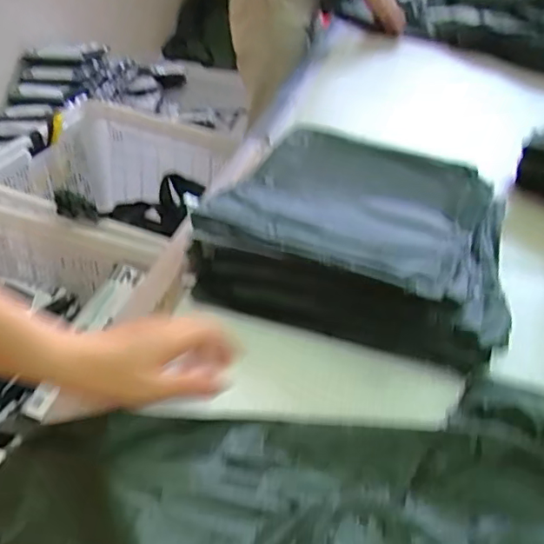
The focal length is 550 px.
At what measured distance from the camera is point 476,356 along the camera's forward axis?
52.3cm

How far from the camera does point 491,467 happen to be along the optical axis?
0.421 meters

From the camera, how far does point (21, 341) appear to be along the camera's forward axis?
1.204 feet

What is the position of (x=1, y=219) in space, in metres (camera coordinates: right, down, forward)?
(-0.652, -0.127, 1.323)

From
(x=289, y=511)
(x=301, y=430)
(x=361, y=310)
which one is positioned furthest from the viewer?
(x=361, y=310)

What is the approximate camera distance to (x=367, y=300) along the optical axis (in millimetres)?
522

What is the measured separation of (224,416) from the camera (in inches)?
16.79

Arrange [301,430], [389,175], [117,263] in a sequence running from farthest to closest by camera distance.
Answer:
1. [117,263]
2. [389,175]
3. [301,430]

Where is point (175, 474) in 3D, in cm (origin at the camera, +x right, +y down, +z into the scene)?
(-6.6, 13.8, 37.6)

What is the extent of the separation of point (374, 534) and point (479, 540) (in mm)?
73

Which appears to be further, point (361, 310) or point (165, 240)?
point (165, 240)

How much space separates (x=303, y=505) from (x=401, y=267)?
242 millimetres

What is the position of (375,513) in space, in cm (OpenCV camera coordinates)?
(7.5, 17.4, 39.5)

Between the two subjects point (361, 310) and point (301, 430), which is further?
point (361, 310)

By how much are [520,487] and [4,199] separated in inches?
51.18

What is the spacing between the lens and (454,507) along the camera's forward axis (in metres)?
0.407

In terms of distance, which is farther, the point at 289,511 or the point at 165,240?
the point at 165,240

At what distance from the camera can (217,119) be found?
8.162 ft

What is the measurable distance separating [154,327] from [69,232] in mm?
964

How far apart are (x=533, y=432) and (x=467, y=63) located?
1126 millimetres

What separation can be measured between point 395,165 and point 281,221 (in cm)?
20.9

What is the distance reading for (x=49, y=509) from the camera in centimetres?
36.3

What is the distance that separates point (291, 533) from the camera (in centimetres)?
37.5
